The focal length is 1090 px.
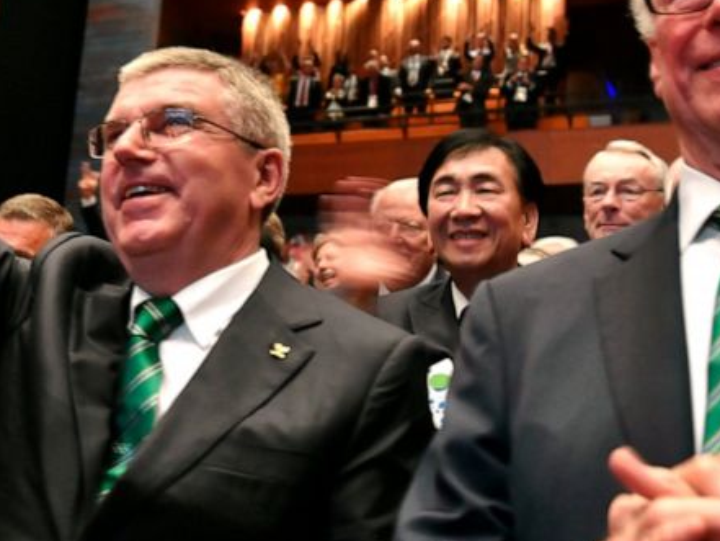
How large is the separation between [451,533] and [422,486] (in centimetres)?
8

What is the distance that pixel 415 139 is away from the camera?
38.7 feet

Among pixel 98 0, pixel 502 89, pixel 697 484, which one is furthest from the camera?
pixel 98 0

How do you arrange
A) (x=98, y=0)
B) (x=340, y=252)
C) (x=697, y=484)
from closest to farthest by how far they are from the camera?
(x=697, y=484), (x=340, y=252), (x=98, y=0)

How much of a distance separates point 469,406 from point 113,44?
1353 cm

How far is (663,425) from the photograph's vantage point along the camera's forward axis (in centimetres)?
118

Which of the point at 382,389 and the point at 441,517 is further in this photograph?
the point at 382,389

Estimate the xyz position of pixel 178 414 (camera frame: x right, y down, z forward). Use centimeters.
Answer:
(-26, 20, 156)

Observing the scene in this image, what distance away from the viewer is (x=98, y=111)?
13.8 m

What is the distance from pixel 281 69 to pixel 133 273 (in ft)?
43.5

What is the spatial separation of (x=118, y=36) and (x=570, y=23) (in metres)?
5.85

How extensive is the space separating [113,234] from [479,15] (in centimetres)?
1281

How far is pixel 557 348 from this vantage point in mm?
1299

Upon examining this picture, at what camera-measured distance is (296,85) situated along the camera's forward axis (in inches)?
559

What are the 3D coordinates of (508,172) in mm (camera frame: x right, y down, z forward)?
(392, -260, 2884)

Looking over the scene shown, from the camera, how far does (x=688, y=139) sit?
139 cm

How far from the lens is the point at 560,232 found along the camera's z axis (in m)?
11.8

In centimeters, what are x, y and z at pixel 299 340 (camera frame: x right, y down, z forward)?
(-9, 11, 170)

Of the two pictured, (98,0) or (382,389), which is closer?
(382,389)

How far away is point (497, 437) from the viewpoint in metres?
1.30

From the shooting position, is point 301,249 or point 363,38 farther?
point 363,38

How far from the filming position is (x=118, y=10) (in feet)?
46.4

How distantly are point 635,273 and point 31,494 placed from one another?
89 cm
